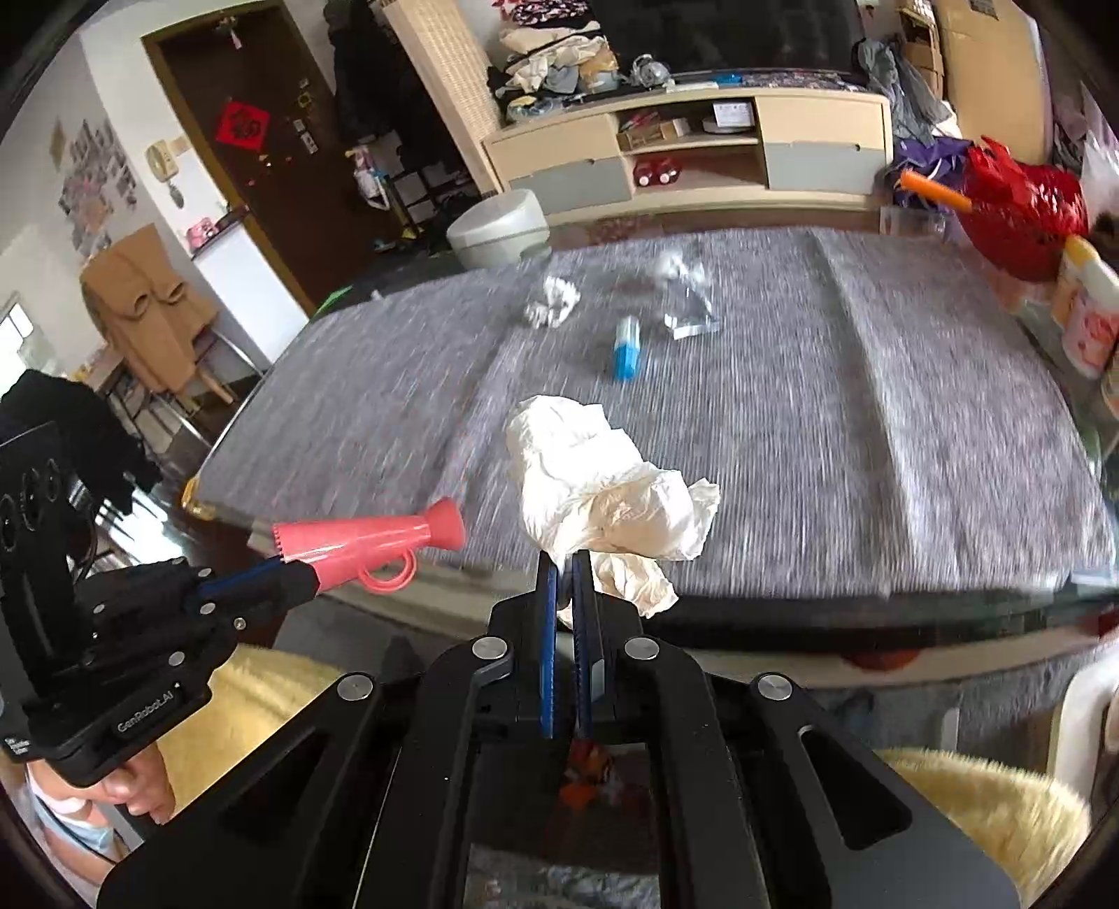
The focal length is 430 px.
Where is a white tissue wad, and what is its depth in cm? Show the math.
Location: (592, 494)
Edges: (506, 435), (687, 559)
Apparent span = sqrt((687 - 506)^2 + (559 - 435)^2) = 219 px
True span ≈ 6.6 cm
Distance from the camera = focal length * true span / apparent span = 430 * 6.6 / 219 = 13.0 cm
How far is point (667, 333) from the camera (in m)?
0.334
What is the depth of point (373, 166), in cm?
173.2
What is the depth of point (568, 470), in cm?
12.6
